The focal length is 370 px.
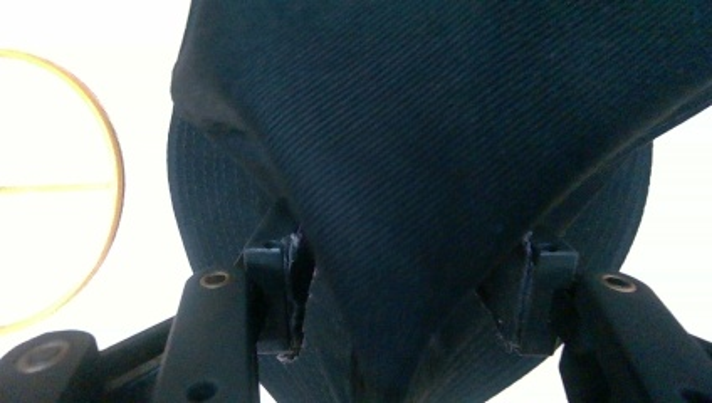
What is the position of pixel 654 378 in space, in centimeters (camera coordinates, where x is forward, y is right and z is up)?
(5.0, 4.1, -2.5)

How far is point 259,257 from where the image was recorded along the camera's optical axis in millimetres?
76

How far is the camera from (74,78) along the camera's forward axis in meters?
0.205

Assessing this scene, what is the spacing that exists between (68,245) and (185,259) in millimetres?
66

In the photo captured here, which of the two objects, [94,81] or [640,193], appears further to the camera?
[94,81]

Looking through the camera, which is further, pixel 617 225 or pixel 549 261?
pixel 617 225

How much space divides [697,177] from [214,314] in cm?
24.8

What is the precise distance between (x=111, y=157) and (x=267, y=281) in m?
0.176

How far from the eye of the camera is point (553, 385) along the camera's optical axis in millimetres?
189

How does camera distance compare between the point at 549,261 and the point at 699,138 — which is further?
the point at 699,138

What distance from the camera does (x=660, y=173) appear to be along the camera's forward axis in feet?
0.639

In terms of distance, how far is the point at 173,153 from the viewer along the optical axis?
194 millimetres

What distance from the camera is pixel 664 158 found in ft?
0.641

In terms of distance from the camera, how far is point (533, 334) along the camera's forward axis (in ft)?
0.263

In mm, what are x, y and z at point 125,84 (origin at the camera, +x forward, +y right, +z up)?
(205, -130, 66)

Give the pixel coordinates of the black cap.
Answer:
[420, 151]

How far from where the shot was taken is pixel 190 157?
0.193 meters

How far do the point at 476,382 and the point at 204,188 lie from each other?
0.169 meters
